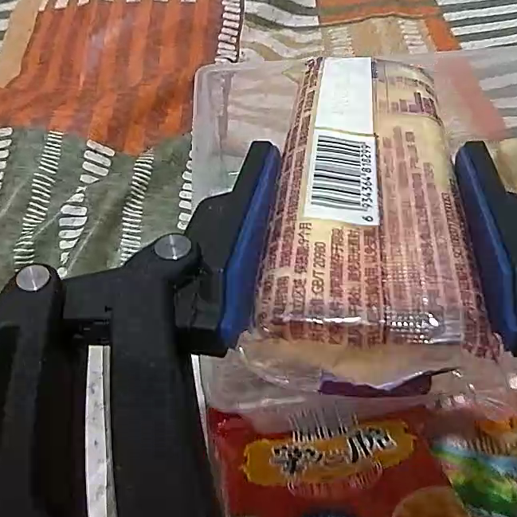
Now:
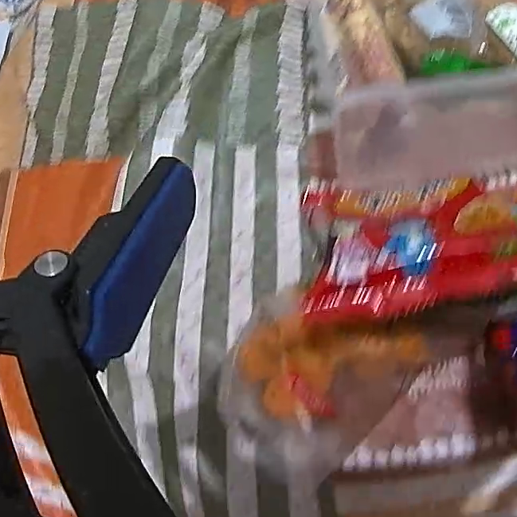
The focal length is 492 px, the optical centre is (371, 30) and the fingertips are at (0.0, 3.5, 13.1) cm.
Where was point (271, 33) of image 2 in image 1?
[170, 187]
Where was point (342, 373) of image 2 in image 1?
out of view
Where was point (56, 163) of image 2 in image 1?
out of view
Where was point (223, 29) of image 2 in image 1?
[110, 180]
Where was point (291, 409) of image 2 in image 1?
out of view
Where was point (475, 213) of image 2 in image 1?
[421, 504]
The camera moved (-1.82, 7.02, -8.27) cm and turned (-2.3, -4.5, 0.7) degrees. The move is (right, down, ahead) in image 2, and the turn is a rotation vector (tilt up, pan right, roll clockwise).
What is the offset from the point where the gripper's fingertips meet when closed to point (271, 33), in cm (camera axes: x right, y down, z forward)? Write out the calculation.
Match in image 1: (170, 187)
Lens distortion: too large to triangulate
Depth by eye ≈ 32.8 cm
Right of the camera = (x − centre x) × depth / focal length = (271 − 371) × 32.8 / 492 = -6.7 cm
Down from the camera = (y − centre y) × depth / focal length = (33 − 30) × 32.8 / 492 = 0.2 cm
Offset = (right, down, depth) − fingertips = (-6.7, 0.2, 32.8) − (0.0, 3.5, 13.1) = (-6.7, -3.3, 19.7) cm
Between the fingers? no
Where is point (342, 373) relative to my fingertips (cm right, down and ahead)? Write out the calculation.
Match in image 1: out of view, so can't triangulate
Depth by eye ≈ 15.0 cm
Right of the camera ≈ -1.1 cm
Down from the camera ≈ 12.8 cm
Offset = (right, down, depth) − fingertips = (-1.1, 12.8, 15.0) − (0.0, 3.5, 13.1) = (-1.1, 9.3, 1.9) cm
Between the fingers? no
